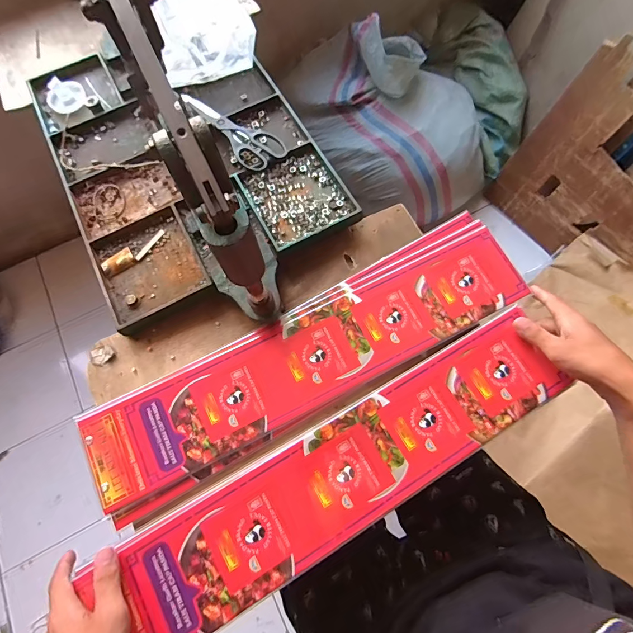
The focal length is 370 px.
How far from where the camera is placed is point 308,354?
464 millimetres

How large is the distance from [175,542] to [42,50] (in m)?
0.94

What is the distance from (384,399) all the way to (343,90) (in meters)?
1.07

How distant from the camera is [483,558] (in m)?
0.44

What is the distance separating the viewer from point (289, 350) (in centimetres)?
46.6

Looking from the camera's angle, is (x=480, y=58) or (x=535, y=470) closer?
(x=535, y=470)

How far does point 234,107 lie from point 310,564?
0.65 m

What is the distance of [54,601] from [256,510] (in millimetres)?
194

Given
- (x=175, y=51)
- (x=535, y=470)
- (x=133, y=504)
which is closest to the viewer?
(x=133, y=504)

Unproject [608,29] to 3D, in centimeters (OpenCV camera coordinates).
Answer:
(83.6, -82.2, 106.7)

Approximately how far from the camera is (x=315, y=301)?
0.49 m

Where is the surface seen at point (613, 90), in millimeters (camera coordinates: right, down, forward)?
(817, -622, 1022)

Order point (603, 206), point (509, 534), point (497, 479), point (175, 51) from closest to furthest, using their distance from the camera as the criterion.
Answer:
point (509, 534), point (497, 479), point (175, 51), point (603, 206)

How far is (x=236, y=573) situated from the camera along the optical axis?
14.75 inches

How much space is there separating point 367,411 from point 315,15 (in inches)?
51.76

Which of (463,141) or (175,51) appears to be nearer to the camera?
(175,51)

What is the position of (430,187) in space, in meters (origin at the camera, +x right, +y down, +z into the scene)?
(0.360, -0.407, 1.175)

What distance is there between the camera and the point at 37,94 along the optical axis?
64.2cm

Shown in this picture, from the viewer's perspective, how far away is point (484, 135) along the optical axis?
1.30 meters

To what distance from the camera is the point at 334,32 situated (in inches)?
49.08

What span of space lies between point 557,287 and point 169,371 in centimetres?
122.3

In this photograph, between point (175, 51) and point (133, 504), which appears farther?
point (175, 51)

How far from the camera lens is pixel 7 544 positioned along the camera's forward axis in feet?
3.64
